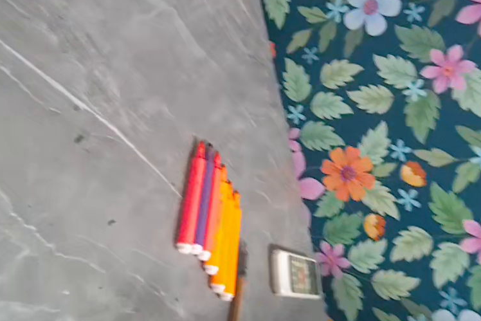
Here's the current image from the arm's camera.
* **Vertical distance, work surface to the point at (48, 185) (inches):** 0
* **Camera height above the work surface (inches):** 11
